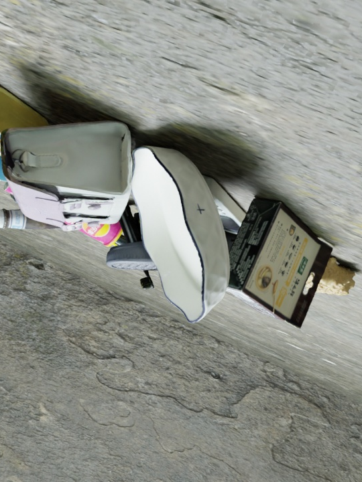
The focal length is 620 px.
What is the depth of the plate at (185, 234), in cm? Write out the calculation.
Opposite edges: (143, 147), (201, 320)
Actual span across the view ~ 20.6 cm
Apparent span = sqrt((201 - 143)**2 + (320 - 147)**2) = 182 px
Depth = focal length * actual span / apparent span = 620 * 20.6 / 182 = 70.2 cm
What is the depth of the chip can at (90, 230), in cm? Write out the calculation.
Opposite edges: (6, 191), (123, 232)
Actual span across the view ~ 21.4 cm
Apparent span = sqrt((123 - 6)**2 + (232 - 191)**2) = 124 px
Depth = focal length * actual span / apparent span = 620 * 21.4 / 124 = 107.0 cm
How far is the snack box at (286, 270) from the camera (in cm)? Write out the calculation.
Opposite edges: (294, 213), (251, 305)
Actual span across the view ~ 12.1 cm
Apparent span = sqrt((294 - 251)**2 + (305 - 213)**2) = 102 px
Depth = focal length * actual span / apparent span = 620 * 12.1 / 102 = 73.5 cm
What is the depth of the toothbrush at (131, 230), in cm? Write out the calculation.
Opposite edges: (126, 208), (147, 289)
Actual span across the view ~ 12.9 cm
Apparent span = sqrt((147 - 126)**2 + (289 - 208)**2) = 84 px
Depth = focal length * actual span / apparent span = 620 * 12.9 / 84 = 95.2 cm
